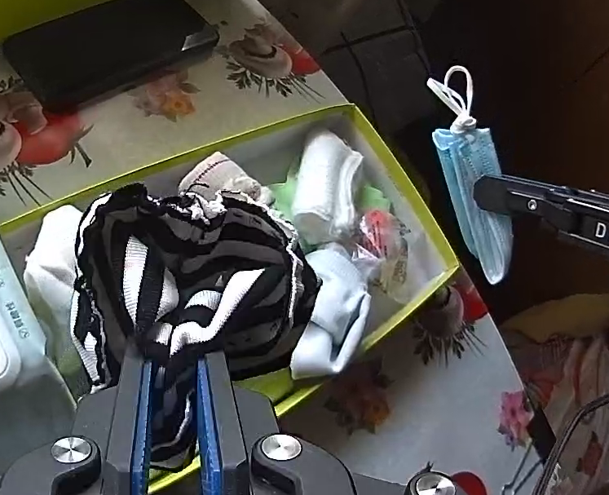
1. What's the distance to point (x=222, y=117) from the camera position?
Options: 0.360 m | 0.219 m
0.360 m
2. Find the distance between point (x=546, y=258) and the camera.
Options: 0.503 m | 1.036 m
1.036 m
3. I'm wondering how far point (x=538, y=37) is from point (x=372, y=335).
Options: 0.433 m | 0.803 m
0.803 m
